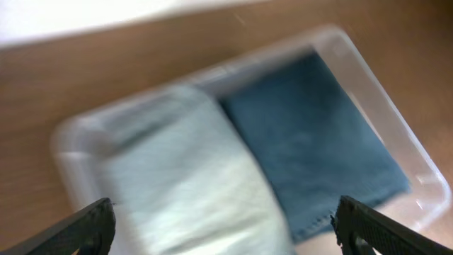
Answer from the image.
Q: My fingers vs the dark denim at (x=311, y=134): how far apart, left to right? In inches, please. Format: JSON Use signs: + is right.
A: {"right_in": 4}
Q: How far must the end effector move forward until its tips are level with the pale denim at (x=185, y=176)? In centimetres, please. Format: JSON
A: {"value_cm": 12}
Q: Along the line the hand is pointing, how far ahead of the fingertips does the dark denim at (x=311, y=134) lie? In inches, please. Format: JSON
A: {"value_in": 7}
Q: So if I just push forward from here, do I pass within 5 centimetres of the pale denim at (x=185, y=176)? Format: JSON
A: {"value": false}
